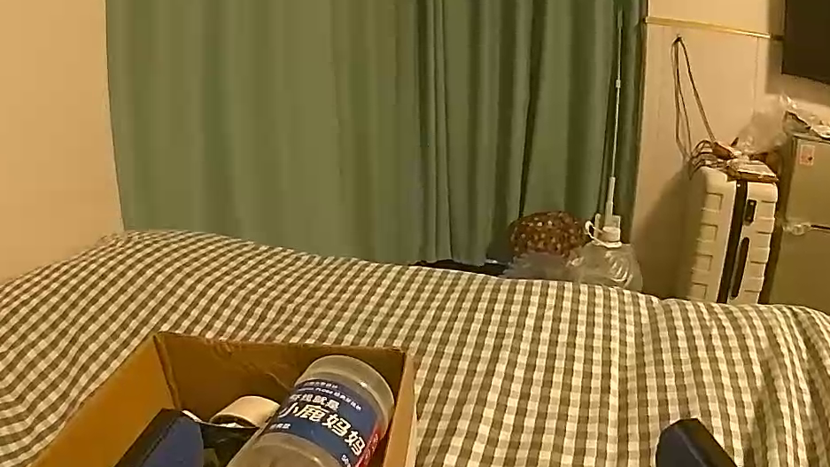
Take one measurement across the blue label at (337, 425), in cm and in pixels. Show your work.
Actual size ~ 5.3 cm
Edges: (289, 395), (373, 448)
Size in pixels = sqrt((373 - 289)**2 + (448 - 395)**2) = 99 px
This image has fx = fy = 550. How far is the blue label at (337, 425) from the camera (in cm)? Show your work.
Depth = focal length * actual size / size in pixels = 550 * 5.3 / 99 = 29.4 cm
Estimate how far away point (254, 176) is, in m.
1.27
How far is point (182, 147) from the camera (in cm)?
104.6
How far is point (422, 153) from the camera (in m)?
2.30
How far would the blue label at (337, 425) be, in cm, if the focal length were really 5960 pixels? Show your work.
Depth = focal length * actual size / size in pixels = 5960 * 5.3 / 99 = 319.1 cm
